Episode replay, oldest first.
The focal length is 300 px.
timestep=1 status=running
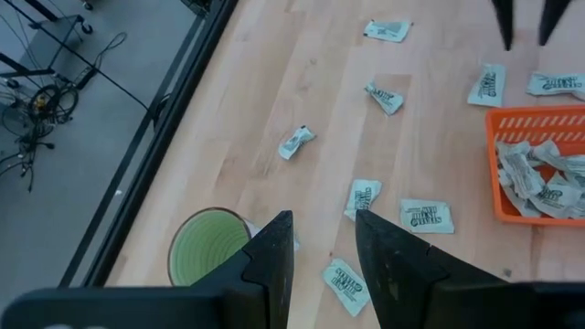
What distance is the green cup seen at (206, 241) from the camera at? 27 centimeters
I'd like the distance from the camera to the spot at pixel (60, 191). 185 centimeters
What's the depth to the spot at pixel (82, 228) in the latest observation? 167 centimeters
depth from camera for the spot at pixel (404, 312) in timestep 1 7 centimeters
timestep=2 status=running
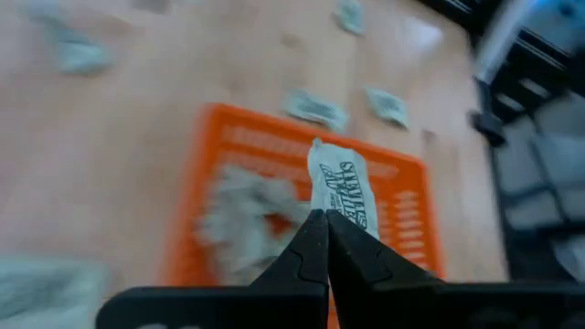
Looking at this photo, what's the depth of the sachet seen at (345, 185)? 12 centimeters
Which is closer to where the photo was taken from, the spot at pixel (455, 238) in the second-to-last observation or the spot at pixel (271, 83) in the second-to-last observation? The spot at pixel (455, 238) in the second-to-last observation
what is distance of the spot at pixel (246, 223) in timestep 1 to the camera 27 centimeters
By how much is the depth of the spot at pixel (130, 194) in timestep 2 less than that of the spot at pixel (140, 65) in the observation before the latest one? 195 centimeters
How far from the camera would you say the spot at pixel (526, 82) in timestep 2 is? 52 centimeters
